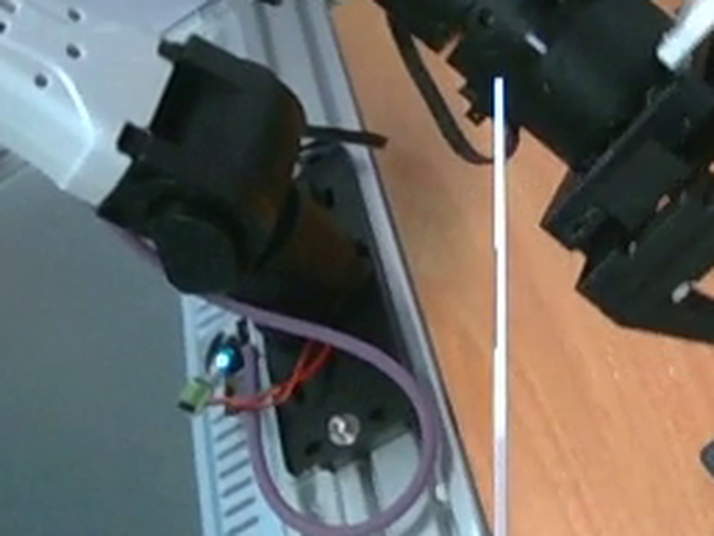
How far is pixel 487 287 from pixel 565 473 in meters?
0.110

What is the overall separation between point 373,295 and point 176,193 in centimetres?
12.8

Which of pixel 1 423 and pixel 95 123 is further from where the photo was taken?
pixel 1 423

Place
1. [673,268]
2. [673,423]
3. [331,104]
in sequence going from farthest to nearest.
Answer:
[331,104], [673,423], [673,268]

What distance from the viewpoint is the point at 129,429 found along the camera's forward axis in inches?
23.47

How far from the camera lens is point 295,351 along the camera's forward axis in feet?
1.766

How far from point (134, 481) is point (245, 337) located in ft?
0.299

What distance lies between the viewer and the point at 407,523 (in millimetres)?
468

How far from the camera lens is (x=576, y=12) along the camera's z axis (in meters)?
0.312

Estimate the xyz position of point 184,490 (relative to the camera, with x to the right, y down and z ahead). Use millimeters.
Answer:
(-83, 109, 551)

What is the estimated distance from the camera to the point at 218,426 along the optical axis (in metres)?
0.560

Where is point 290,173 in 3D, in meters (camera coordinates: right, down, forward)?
(-0.028, -0.041, 0.484)

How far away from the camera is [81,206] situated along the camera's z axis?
2.422 ft

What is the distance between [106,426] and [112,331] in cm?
6.5

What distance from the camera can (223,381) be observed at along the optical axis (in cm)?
55.3

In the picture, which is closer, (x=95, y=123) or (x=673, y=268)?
(x=673, y=268)

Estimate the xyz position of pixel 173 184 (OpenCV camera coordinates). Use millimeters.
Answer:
(-71, -33, 445)

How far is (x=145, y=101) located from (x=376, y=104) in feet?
0.707

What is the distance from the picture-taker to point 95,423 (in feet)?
2.012

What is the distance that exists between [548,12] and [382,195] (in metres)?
0.282

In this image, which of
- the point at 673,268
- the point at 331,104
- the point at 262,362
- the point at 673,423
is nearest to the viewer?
the point at 673,268

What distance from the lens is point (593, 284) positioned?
304mm

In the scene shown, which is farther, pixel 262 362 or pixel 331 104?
pixel 331 104
